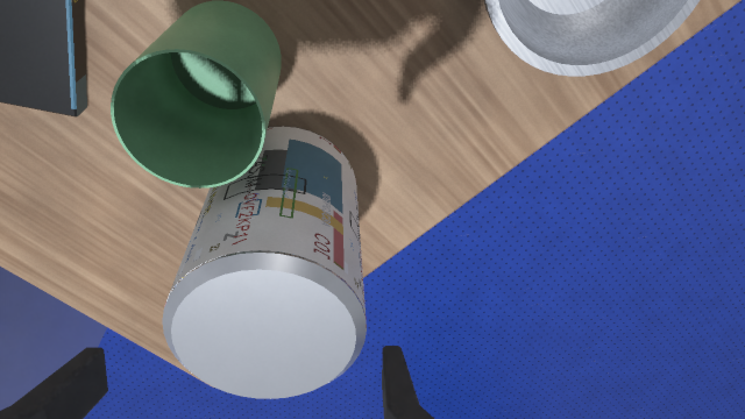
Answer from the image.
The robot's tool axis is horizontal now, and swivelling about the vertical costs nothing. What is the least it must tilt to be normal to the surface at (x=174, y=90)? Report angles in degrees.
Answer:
1
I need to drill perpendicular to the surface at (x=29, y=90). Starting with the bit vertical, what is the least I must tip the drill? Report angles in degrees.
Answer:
0
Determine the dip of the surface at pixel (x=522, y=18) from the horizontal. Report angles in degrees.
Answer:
45
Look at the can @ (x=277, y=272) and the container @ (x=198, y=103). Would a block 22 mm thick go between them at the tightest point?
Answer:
No.
